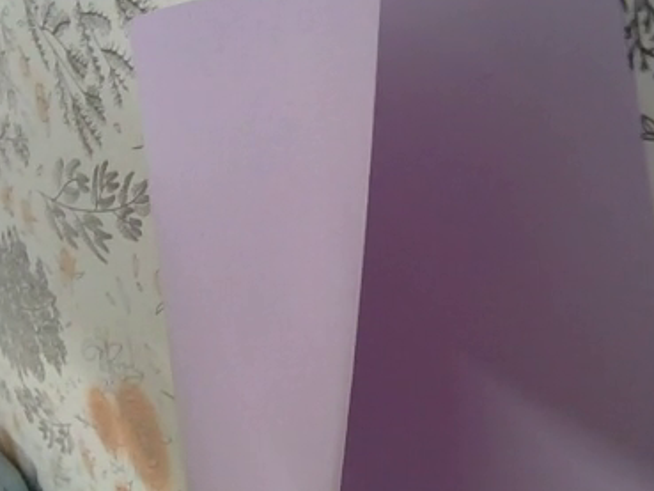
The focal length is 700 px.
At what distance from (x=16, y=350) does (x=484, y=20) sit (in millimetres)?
365

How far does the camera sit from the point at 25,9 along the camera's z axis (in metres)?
0.254

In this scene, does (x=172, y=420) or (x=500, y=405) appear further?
(x=172, y=420)

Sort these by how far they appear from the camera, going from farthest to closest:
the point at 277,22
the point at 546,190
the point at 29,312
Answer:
the point at 29,312 > the point at 277,22 > the point at 546,190

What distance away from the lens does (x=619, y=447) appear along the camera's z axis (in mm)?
96

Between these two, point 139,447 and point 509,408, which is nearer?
point 509,408

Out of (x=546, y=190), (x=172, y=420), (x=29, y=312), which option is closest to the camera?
(x=546, y=190)

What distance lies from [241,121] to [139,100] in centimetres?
6.1

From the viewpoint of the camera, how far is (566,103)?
93 millimetres

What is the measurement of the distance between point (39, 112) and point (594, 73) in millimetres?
230

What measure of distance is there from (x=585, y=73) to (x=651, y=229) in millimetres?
21

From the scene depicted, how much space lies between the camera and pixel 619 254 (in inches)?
3.58

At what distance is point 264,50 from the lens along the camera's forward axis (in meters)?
0.136

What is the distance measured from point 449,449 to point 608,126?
0.062 metres

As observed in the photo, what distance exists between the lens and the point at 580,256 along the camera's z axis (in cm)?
9.5

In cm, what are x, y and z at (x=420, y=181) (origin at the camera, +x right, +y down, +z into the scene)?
(1.5, -1.0, 11.5)

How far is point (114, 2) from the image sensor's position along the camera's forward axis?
195mm

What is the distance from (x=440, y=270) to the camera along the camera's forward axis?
11.5 centimetres

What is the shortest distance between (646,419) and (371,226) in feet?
0.180

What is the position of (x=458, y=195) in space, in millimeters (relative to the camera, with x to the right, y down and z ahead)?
(20, -8, 109)

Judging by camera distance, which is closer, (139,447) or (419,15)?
(419,15)

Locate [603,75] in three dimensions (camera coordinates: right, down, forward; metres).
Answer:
(0.035, -0.021, 0.088)

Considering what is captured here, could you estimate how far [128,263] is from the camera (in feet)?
0.751
